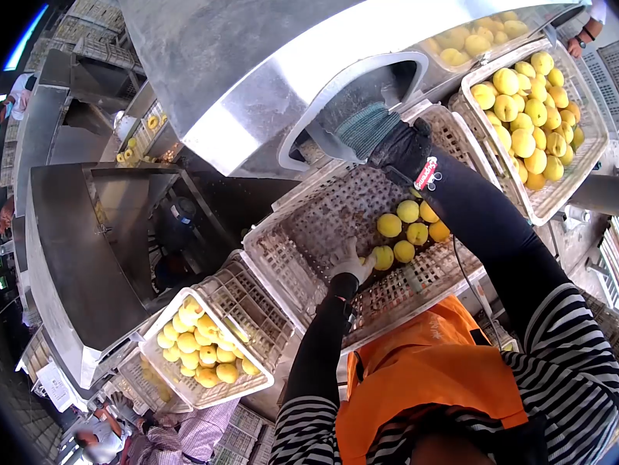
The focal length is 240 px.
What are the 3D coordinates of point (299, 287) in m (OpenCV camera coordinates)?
(-0.026, 0.139, 0.601)

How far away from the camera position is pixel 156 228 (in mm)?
1063

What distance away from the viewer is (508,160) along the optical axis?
0.339 m

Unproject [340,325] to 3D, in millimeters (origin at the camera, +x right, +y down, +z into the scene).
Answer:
(55, 170, 413)

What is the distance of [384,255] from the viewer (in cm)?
65.3

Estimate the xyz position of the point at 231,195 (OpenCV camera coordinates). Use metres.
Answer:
(-0.544, -0.256, 1.582)

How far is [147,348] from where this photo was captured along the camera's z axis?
71.4cm

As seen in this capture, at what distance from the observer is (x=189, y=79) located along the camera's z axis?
0.453 ft

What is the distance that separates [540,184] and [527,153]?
0.125 metres

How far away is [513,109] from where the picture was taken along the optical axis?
352 mm

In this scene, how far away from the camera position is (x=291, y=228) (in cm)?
75.0

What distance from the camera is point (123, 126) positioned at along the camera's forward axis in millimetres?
965

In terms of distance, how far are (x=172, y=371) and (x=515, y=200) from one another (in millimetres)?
1302

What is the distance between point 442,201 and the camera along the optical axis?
8.77 inches

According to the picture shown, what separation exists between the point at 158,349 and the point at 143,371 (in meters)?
0.456

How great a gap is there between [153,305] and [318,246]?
21.21 inches
